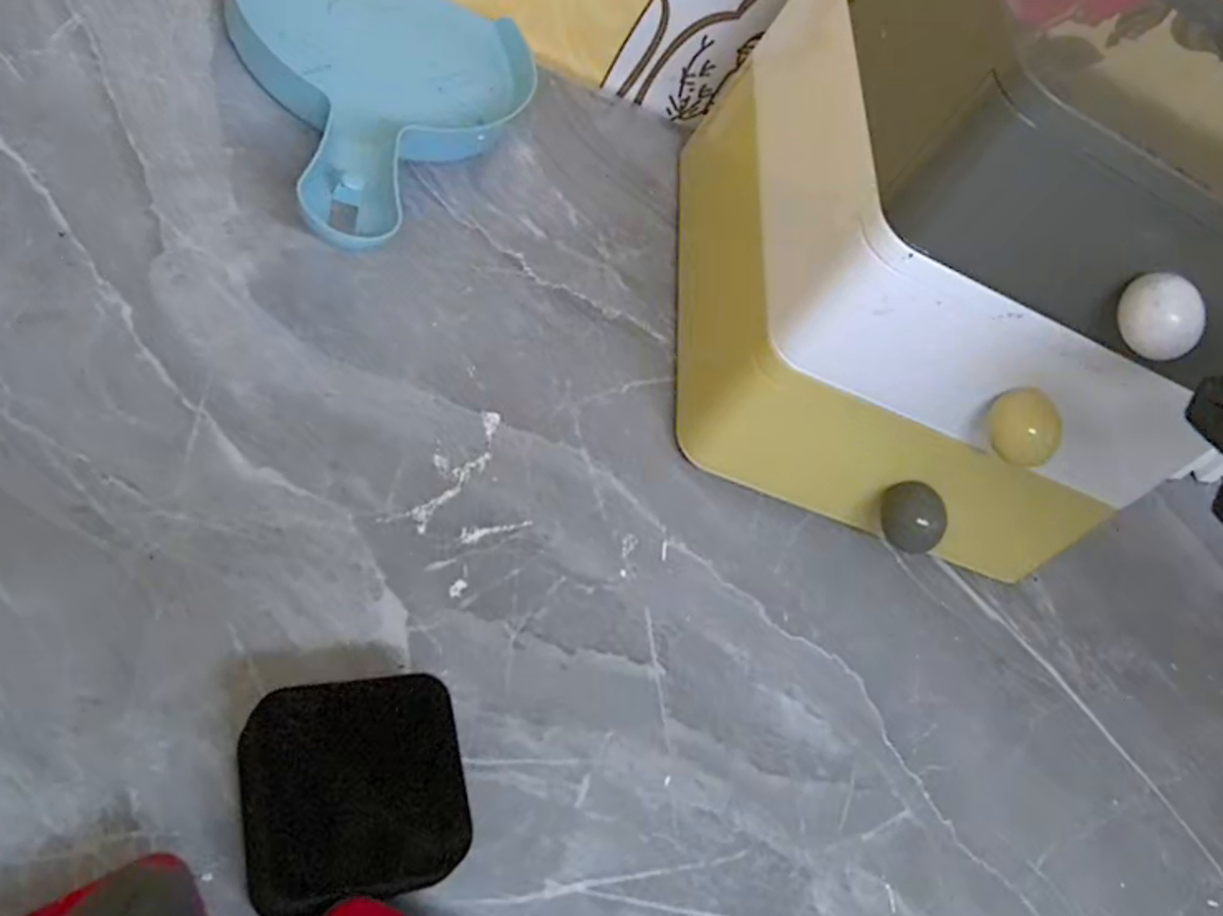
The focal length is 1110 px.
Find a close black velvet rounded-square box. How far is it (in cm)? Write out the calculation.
Pixel: (358, 815)
Edge pixels: (242, 810), (465, 785)
Size in the image = sqrt((465 - 242)^2 + (810 - 785)^2) = 224 px
Actual size: about 6.0 cm
Distance from the camera = focal length * actual size / size in the image = 1110 * 6.0 / 224 = 29.7 cm
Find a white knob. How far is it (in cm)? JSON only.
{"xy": [1165, 305], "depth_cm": 38.6}
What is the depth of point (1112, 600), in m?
0.590
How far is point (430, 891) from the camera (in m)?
0.329
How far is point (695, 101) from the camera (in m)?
0.644
